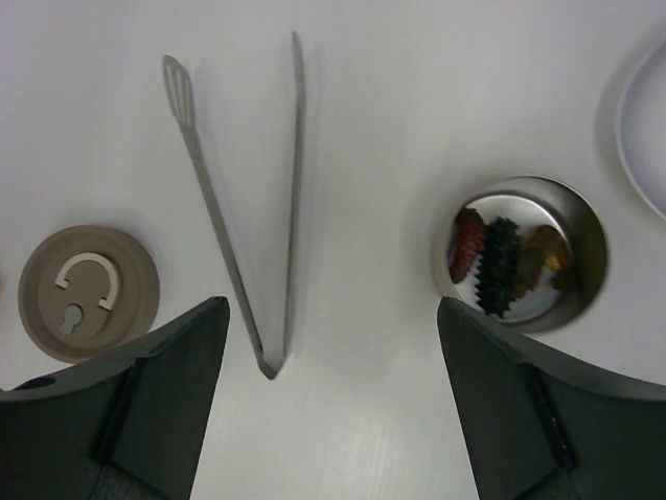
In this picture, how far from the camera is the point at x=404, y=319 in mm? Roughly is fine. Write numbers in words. three hundred twenty-six millimetres
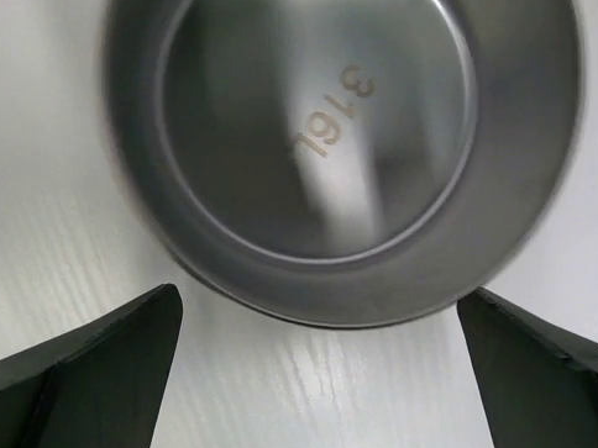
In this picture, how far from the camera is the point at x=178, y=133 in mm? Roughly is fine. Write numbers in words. one hundred forty-nine millimetres
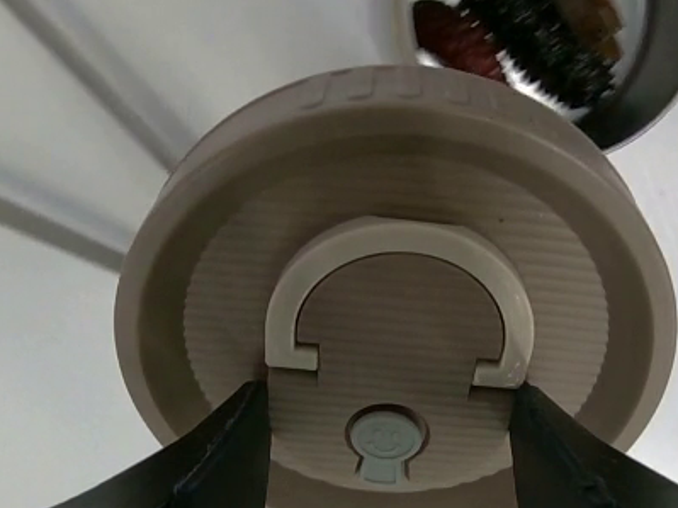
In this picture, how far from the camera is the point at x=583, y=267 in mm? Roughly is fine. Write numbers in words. one hundred twenty-four millimetres
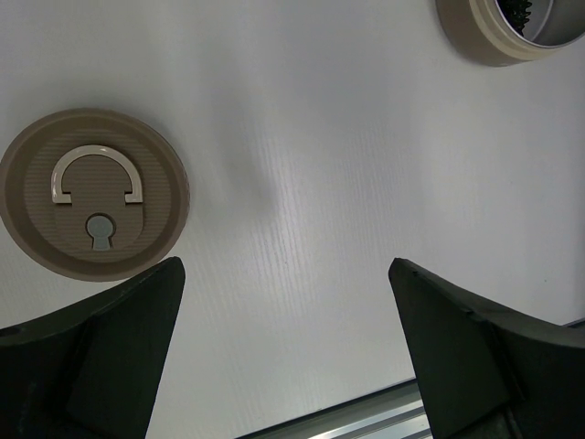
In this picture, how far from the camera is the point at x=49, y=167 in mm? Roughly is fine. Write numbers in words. two hundred twenty-four millimetres
